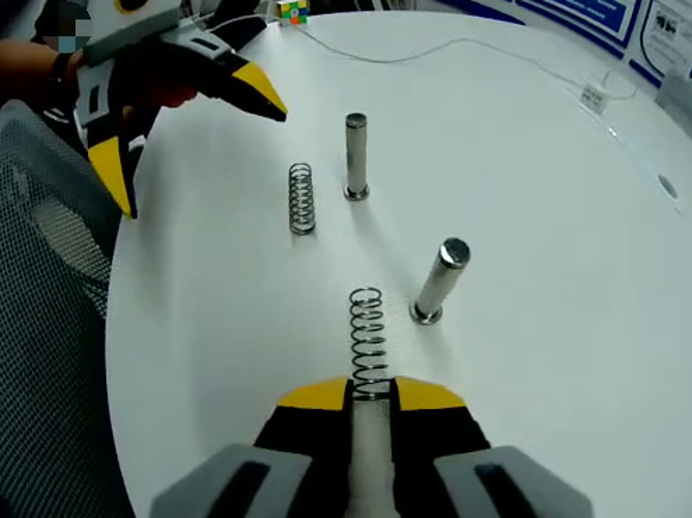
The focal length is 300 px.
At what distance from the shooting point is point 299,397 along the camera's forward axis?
0.09 m

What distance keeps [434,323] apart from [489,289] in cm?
4.0

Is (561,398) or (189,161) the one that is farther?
(189,161)

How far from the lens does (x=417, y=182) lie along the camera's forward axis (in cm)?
19.7

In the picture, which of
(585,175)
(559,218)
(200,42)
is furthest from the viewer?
(585,175)

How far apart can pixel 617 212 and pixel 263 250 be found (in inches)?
11.47

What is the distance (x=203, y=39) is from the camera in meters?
0.15

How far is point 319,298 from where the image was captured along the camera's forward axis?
0.15 metres

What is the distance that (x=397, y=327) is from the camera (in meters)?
0.14

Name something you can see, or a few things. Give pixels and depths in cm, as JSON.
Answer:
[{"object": "spring", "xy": [365, 335], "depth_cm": 14.3}]

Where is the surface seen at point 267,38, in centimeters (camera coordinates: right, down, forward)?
(-15.6, -40.2, 41.9)

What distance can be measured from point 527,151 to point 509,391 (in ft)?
0.68

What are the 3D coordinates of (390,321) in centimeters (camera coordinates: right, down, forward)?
(2.2, 3.2, 14.6)

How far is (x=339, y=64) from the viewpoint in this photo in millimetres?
316

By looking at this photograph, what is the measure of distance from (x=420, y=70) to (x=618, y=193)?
272 millimetres

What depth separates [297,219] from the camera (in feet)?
0.58

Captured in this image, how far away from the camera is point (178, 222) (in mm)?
187
